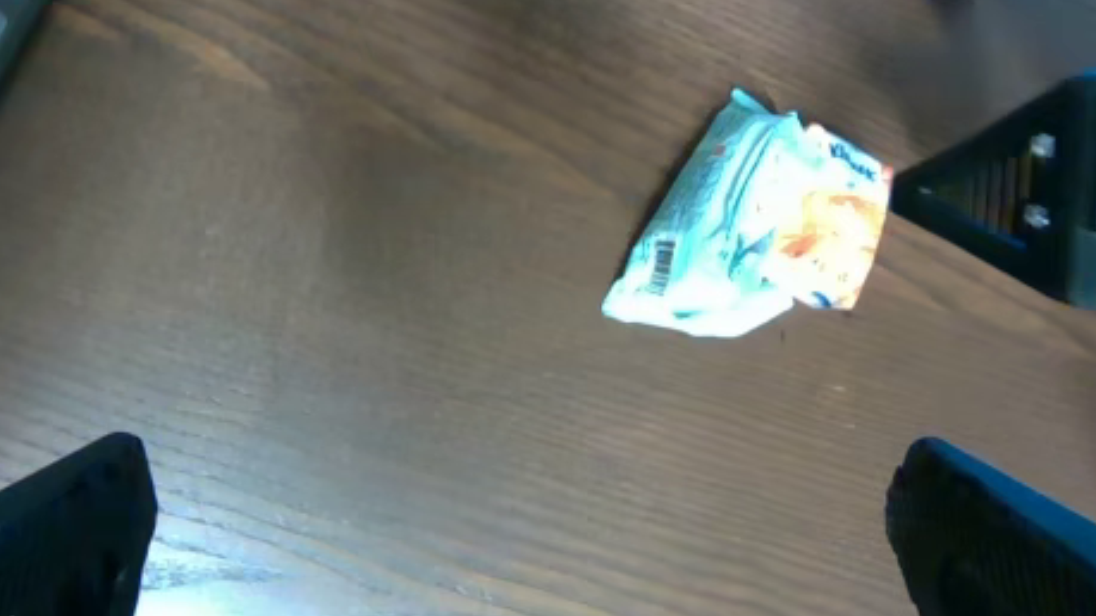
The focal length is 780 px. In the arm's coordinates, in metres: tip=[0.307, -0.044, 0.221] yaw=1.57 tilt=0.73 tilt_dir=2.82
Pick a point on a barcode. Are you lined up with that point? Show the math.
Barcode: at (657, 287)
Going straight down, the gripper lands at: (358, 414)
Gap right in the image ~ 0.123 m
Gap up in the image ~ 0.054 m
Image right, in the arm's axes = (cos(yaw), sin(yaw)) = (cos(1.57), sin(1.57)) = (0.001, 1.000)
Image up, in the arm's axes = (-sin(yaw), cos(yaw)) = (-1.000, 0.001)
Move = gap right * image right + gap up * image up = 0.123 * (0.001, 1.000) + 0.054 * (-1.000, 0.001) = (-0.054, 0.123) m
New position = tip + move = (0.307, -0.044) + (-0.054, 0.123) = (0.253, 0.079) m
Length of the move = sqrt((-0.054)**2 + 0.123**2) = 0.134 m
Lined up (within 0.02 m)? 0.134 >= 0.02, so no
